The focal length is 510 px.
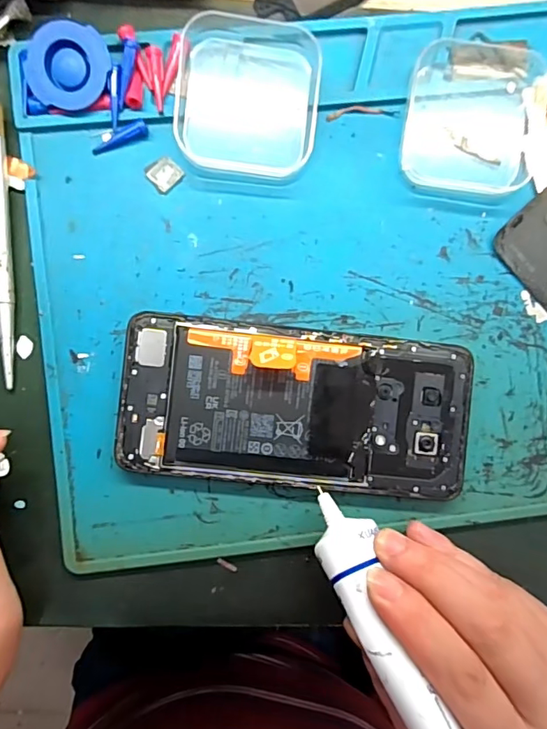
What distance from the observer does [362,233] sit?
25.1 cm

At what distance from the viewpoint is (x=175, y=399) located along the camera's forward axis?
23.2cm

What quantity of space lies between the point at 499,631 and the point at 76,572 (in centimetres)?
18.1

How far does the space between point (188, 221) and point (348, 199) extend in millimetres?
77

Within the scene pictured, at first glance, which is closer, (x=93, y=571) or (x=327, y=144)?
(x=93, y=571)

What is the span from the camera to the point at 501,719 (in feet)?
0.564

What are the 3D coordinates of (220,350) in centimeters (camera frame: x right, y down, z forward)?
(-2.4, -0.6, 23.5)

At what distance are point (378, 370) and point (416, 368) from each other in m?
0.018

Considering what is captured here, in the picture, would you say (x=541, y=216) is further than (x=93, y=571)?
Yes

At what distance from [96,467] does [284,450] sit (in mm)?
88

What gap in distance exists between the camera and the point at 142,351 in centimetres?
23.3

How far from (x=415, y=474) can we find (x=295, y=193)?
0.479 ft

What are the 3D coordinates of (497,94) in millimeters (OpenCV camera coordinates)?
(108, -129, 254)

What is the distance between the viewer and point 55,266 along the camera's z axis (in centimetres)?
24.3

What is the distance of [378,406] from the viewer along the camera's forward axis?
0.774ft

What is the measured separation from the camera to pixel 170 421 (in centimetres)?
23.2

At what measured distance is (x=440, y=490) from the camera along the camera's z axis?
234mm

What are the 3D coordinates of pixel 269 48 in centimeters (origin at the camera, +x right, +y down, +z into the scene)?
(-0.2, -14.8, 25.2)

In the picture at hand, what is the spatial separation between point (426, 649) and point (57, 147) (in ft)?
0.878

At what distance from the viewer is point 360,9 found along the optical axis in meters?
0.265
